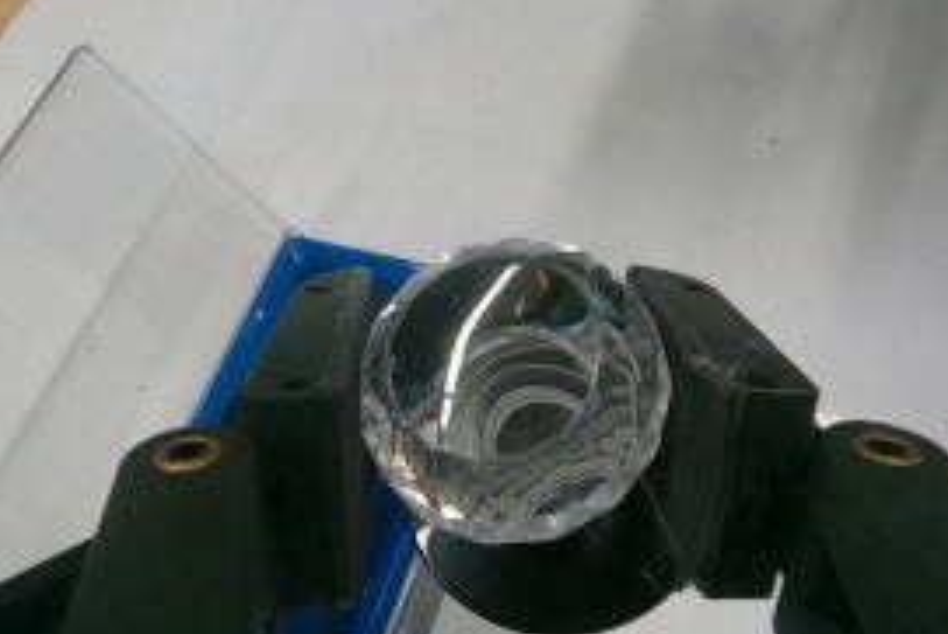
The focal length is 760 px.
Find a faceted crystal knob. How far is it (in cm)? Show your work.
Location: (515, 373)
Edges: (514, 239), (514, 541)
Span in pixels = 541 - 239 = 302 px
Real span ≈ 3.6 cm
Distance from the camera = focal length · real span / span in pixels = 760 · 3.6 / 302 = 9.1 cm
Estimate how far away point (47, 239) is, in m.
0.218
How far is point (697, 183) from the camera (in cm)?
25.7
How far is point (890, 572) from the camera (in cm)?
6.1
